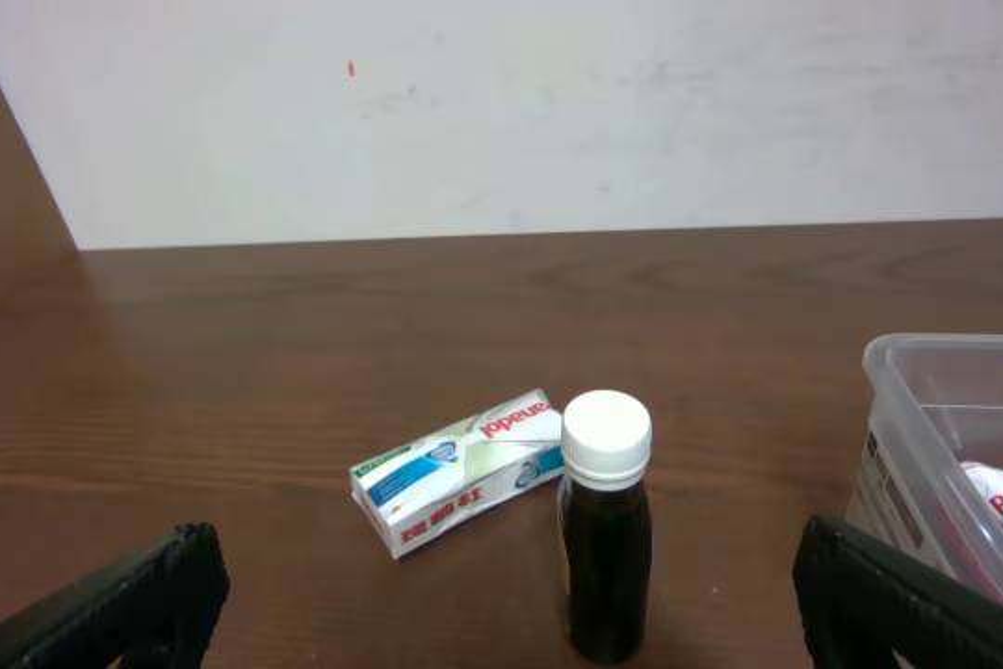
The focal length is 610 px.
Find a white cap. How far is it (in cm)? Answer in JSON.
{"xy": [608, 419], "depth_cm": 19.7}
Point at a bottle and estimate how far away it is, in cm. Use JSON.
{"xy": [604, 517], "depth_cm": 20.0}
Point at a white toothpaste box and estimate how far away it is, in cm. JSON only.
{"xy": [439, 480], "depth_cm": 28.9}
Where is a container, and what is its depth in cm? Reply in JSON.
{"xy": [979, 393], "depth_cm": 24.9}
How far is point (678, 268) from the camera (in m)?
0.532
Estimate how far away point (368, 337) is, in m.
0.474
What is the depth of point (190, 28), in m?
0.551
